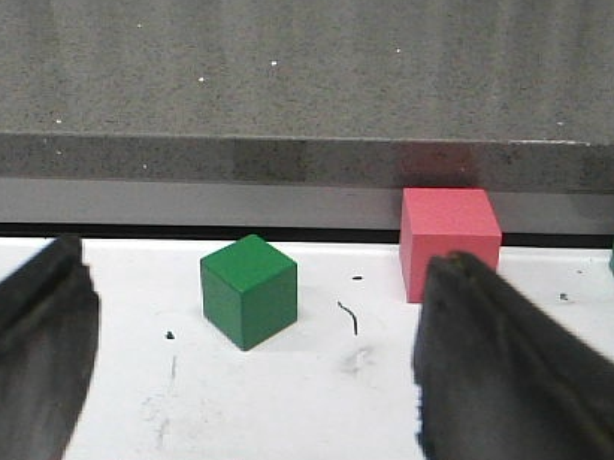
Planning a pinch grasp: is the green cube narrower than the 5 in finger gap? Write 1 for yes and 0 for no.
1
